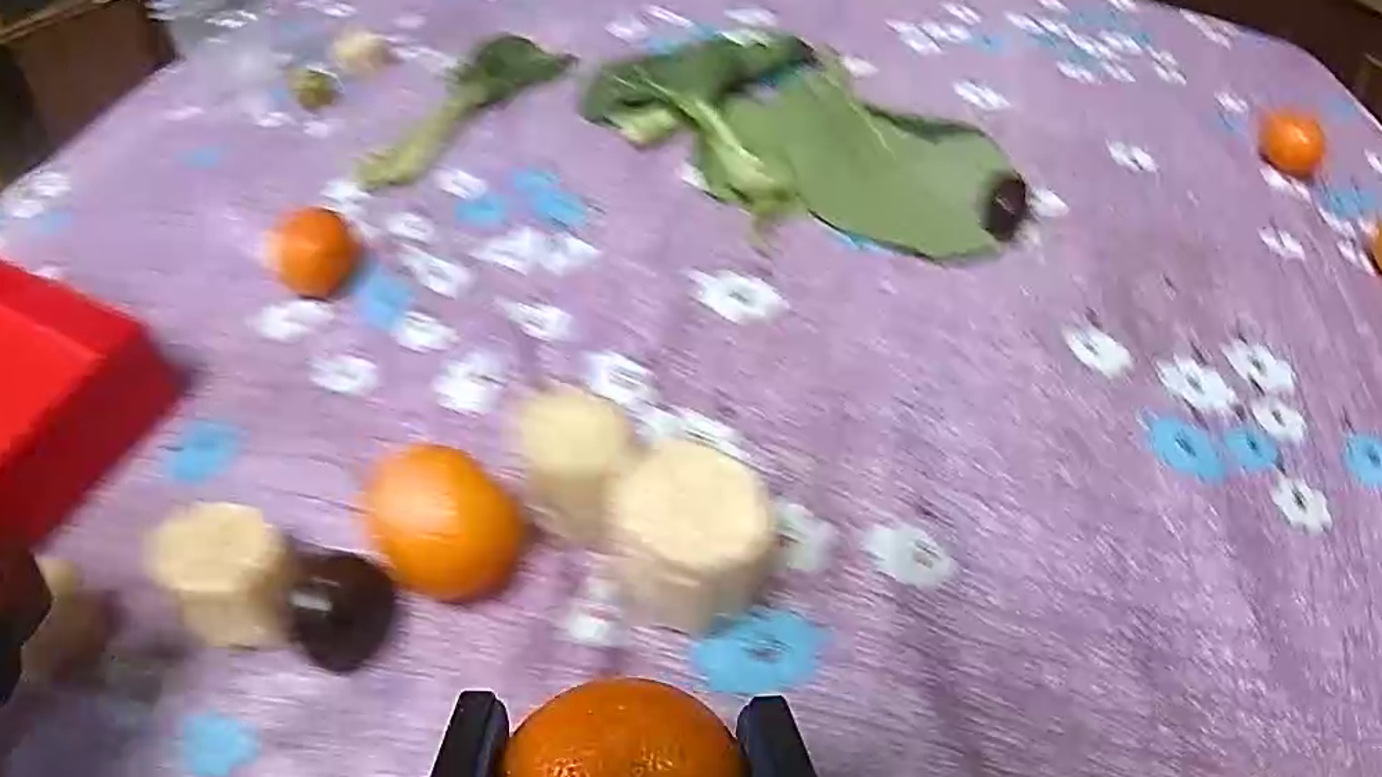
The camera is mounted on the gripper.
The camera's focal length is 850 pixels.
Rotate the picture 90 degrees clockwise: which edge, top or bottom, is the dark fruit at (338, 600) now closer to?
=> Top.
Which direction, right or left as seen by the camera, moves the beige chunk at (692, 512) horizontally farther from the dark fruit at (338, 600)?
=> Right.
